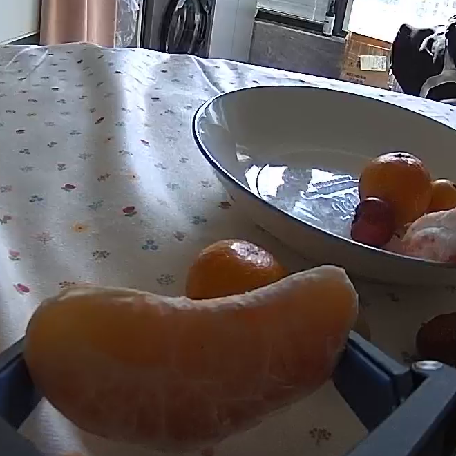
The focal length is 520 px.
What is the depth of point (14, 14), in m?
1.056
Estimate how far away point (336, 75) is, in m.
2.617
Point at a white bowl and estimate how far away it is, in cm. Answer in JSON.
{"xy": [287, 152], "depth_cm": 32.5}
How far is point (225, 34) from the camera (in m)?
2.337
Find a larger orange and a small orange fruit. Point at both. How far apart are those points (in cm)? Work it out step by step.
Larger orange: at (168, 374), depth: about 11.5 cm
Small orange fruit: at (229, 267), depth: about 18.3 cm
Difference in the image plane: about 2.6 cm
Depth difference = 18.3 - 11.5 = 6.8 cm
Total distance = sqrt(difference in the image plane^2 + depth difference^2) = sqrt(2.6^2 + 6.8^2) = 7.3 cm
